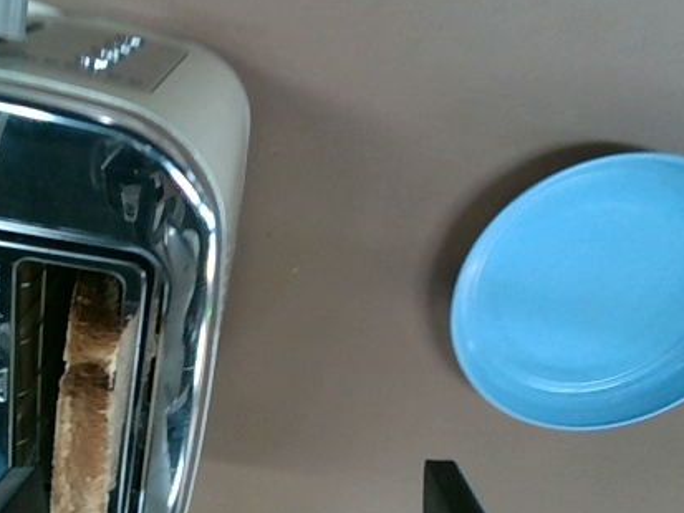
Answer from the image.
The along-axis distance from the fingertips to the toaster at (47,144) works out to 1.4 in.
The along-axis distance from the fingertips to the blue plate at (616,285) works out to 9.9 in.
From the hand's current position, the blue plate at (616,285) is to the right.
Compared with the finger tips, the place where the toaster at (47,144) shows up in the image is higher.
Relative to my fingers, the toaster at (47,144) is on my left.
